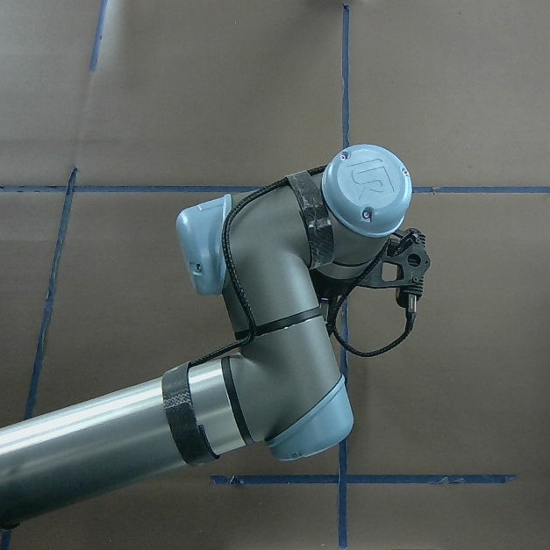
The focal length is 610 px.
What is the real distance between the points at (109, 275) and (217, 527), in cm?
36.6
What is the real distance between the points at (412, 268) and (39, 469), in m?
0.388
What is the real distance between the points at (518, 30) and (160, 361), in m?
0.755
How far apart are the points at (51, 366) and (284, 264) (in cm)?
47.6
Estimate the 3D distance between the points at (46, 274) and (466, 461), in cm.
61.8
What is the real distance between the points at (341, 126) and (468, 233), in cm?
25.3
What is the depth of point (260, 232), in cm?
48.9
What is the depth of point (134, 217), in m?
0.883
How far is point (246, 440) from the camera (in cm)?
49.3
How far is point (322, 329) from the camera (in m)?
0.507
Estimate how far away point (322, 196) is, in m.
0.508
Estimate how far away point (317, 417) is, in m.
0.484
